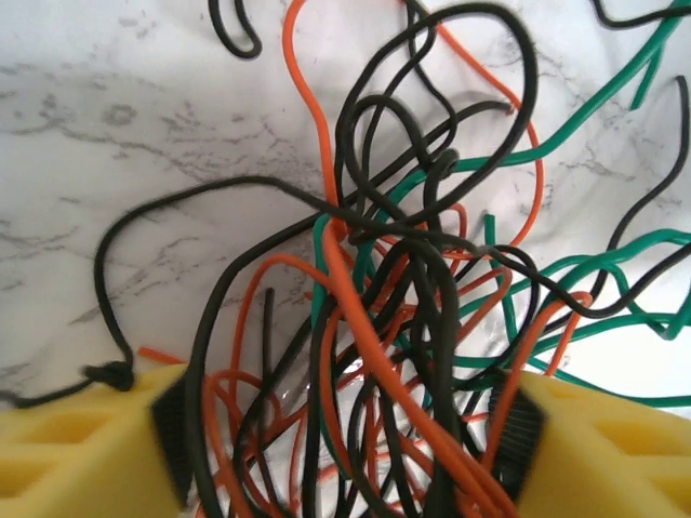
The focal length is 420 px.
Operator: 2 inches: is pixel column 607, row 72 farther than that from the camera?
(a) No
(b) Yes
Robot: b
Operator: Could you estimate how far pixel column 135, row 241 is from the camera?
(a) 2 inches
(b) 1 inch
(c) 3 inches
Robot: c
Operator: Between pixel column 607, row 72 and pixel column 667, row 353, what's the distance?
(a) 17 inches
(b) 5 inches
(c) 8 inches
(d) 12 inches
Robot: b
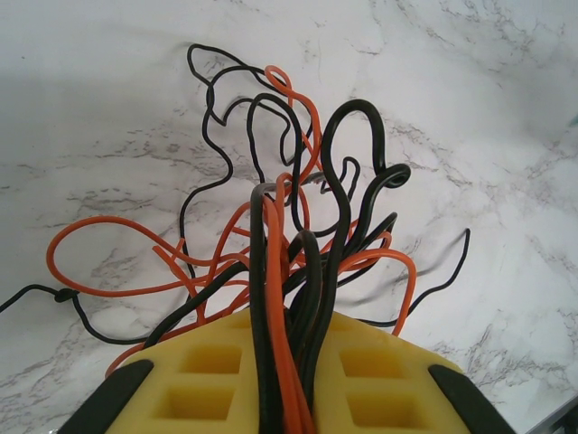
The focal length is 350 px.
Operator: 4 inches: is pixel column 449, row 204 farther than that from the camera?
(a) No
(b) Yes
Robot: b
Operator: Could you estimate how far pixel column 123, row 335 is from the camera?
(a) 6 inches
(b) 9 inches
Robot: a
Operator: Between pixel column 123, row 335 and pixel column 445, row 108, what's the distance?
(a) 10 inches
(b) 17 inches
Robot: a
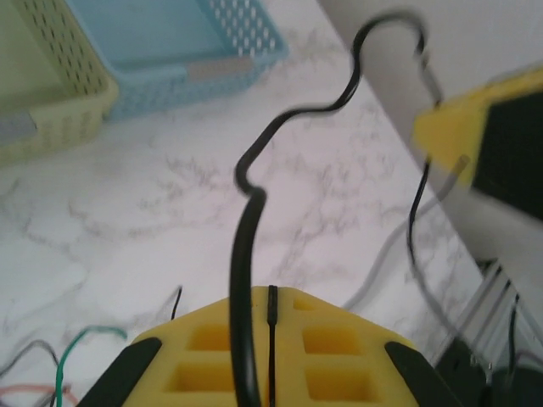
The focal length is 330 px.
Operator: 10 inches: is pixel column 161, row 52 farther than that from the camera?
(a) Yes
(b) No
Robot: a
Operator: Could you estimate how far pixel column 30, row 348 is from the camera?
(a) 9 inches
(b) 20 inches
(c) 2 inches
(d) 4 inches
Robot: a
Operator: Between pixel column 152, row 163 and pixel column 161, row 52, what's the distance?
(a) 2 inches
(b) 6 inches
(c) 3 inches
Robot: b
